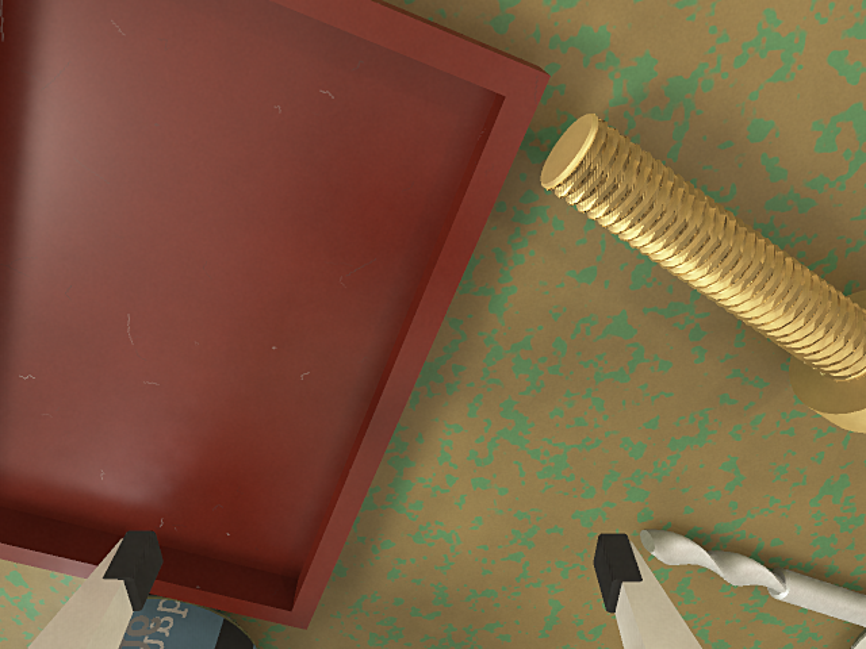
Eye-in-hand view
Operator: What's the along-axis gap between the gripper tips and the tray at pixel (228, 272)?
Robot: The gripper's remaining advance to be level with the tray is 2.1 inches.
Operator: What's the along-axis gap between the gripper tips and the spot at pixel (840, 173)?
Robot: The gripper's remaining advance to be level with the spot at pixel (840, 173) is 2.3 inches.
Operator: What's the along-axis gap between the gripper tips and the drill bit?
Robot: The gripper's remaining advance to be level with the drill bit is 1.9 inches.
